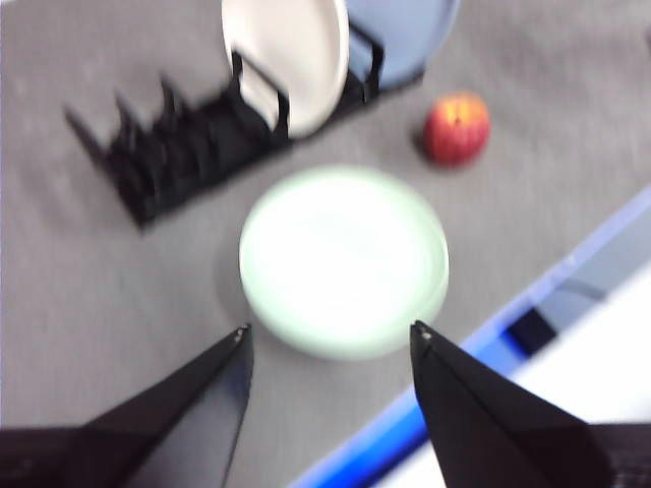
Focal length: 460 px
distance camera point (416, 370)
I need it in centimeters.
~12.7 cm.
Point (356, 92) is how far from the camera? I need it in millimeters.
~557 mm.
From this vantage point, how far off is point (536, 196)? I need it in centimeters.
~51.1 cm.
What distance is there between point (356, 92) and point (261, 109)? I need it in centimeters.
~11.6 cm.
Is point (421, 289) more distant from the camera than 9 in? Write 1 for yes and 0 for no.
1
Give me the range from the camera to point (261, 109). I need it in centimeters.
~53.9 cm.
